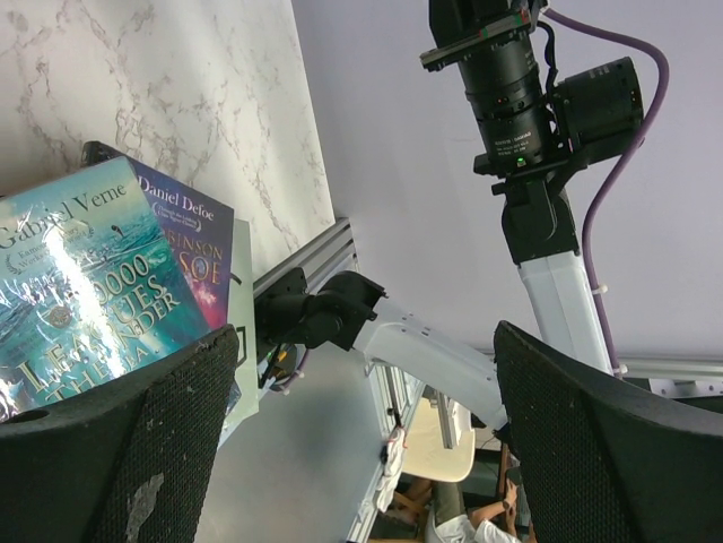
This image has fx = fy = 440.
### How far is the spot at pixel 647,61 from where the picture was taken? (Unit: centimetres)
57.1 cm

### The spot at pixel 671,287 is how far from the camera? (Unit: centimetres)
67.8 cm

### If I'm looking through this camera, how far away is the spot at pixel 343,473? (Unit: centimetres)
77.5 cm

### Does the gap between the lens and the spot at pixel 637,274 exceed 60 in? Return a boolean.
false

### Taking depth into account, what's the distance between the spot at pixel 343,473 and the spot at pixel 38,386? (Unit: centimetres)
62.7 cm

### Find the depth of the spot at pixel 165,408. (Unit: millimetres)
94 mm

